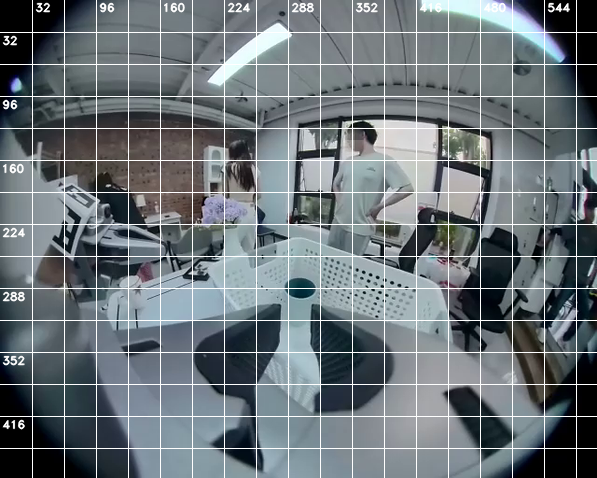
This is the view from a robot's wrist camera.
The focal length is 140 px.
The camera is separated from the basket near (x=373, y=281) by twenty-eight centimetres.
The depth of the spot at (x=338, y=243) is one hundred twenty-six centimetres.
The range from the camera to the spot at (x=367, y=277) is twenty-eight centimetres.
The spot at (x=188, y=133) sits one hundred eighty-six centimetres from the camera.
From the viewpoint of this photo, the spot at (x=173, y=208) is two hundred nine centimetres away.
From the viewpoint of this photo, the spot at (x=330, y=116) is two hundred thirteen centimetres away.
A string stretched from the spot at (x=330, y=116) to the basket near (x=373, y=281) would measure three hundred four centimetres.
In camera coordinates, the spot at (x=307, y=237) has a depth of two hundred eighty-eight centimetres.
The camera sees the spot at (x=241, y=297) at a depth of twenty-seven centimetres.
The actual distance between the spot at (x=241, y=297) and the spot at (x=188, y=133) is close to three hundred twenty-four centimetres.
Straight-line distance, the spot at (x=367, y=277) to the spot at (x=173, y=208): three hundred twelve centimetres.
